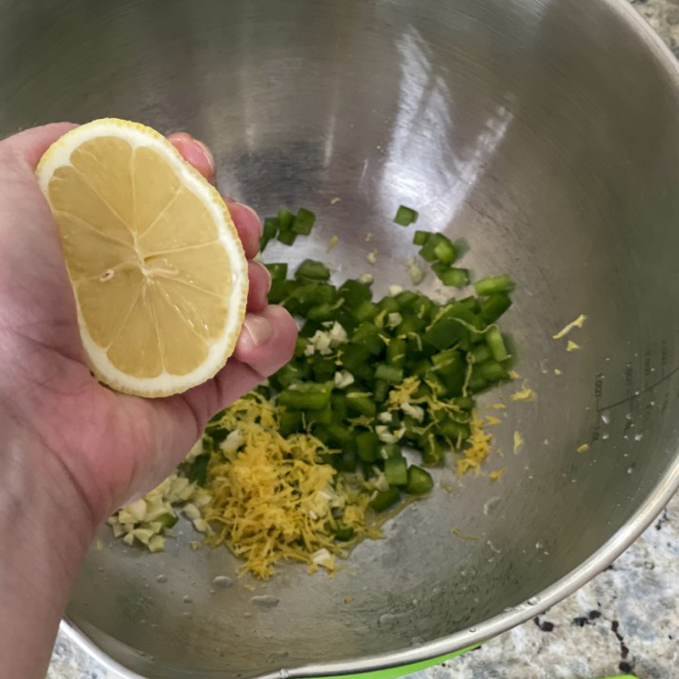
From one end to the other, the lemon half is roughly 6.6 cm.
